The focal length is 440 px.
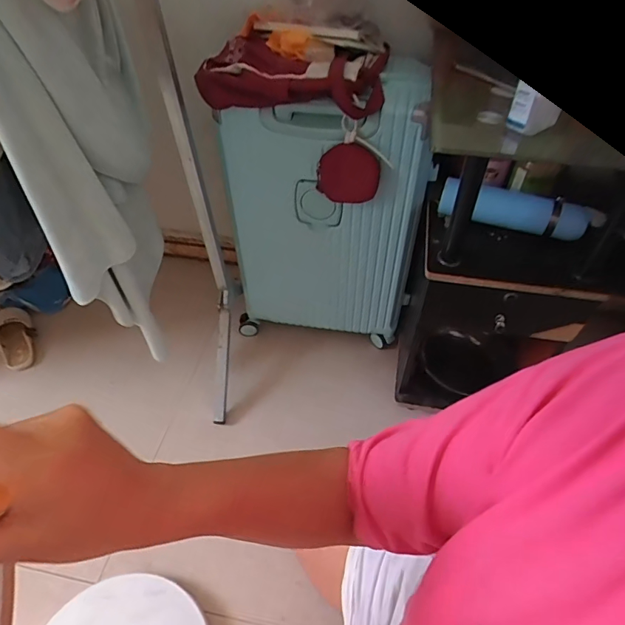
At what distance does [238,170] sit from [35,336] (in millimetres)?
838

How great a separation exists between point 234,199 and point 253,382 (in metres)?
0.461

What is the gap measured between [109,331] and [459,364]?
892mm

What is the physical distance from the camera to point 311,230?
97.7 cm

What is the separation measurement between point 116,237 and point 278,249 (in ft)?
1.201

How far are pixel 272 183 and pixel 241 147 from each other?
91mm

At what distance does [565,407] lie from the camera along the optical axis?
0.779 ft

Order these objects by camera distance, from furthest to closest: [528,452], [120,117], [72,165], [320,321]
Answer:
[320,321]
[120,117]
[72,165]
[528,452]

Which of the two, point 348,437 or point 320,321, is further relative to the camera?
point 320,321

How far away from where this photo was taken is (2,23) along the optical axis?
1.796ft

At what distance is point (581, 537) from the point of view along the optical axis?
0.213 metres

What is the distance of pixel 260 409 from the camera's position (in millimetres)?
1127

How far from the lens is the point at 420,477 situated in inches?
12.52

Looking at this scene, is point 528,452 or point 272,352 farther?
point 272,352

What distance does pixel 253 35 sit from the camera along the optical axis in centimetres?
85.2

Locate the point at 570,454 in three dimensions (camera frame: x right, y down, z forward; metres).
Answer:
(0.131, 0.072, 0.225)

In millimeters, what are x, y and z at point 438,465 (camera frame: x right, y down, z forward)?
(88, 107, 311)

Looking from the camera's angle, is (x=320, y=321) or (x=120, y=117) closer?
(x=120, y=117)

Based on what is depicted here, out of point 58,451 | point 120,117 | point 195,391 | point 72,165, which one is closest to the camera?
point 58,451

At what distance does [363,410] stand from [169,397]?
0.479 meters

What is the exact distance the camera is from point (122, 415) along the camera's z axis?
41.16 inches

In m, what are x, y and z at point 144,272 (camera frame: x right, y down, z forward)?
(-0.387, -0.093, 1.023)

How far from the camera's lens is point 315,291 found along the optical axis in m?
1.139
